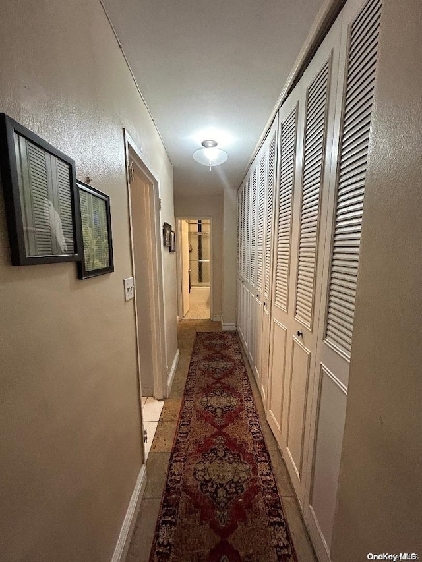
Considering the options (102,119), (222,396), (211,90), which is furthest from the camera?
(222,396)

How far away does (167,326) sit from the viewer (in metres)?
2.34

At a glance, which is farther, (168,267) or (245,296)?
(245,296)

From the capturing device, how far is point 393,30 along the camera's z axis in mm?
557

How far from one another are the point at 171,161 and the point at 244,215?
3.74 feet

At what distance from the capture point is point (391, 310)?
555 mm

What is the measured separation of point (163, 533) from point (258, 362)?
4.74 ft

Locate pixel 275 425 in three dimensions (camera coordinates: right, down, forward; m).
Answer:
(0.47, 1.06, 1.63)

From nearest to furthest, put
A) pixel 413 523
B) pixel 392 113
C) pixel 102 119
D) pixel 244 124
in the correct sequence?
pixel 413 523 → pixel 392 113 → pixel 102 119 → pixel 244 124

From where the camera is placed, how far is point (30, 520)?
0.51 metres

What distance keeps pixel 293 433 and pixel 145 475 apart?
3.11ft

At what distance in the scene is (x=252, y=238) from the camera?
8.19 ft

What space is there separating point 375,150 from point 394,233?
263 millimetres

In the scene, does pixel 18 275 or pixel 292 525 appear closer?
pixel 18 275

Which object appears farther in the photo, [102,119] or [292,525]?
[292,525]

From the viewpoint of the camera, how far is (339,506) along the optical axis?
78 centimetres

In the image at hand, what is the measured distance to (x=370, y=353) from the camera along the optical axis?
0.63 metres

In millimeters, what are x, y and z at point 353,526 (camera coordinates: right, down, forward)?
(445, 767, 697)

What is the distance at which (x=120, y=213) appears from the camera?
3.67ft

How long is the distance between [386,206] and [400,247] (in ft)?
0.42

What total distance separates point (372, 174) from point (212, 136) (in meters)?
1.74

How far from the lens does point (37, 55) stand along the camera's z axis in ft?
1.81

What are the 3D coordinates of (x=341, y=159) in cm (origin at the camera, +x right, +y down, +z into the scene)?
(51, -48, 88)
